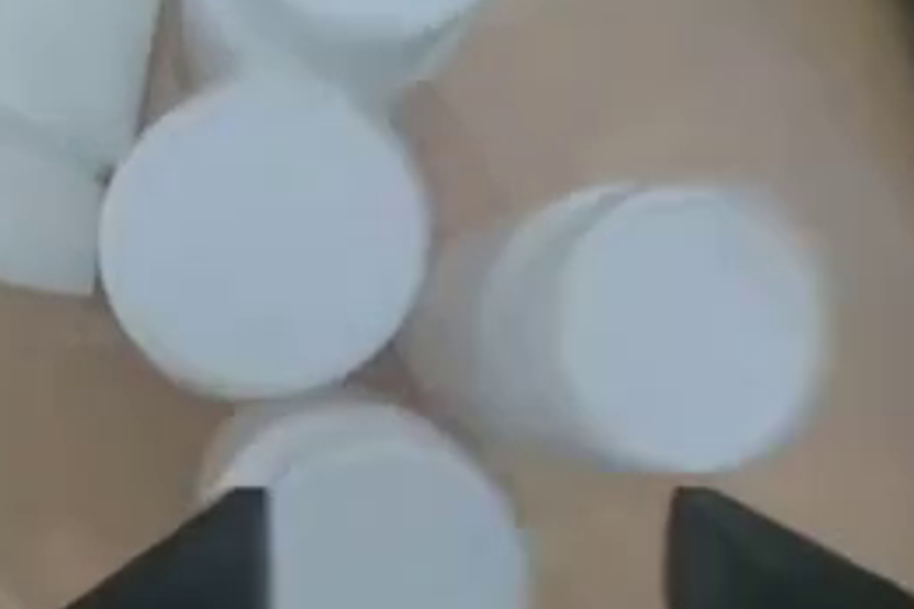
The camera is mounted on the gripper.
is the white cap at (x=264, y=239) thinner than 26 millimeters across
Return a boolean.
False
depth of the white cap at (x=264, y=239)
About 13.1 centimeters.
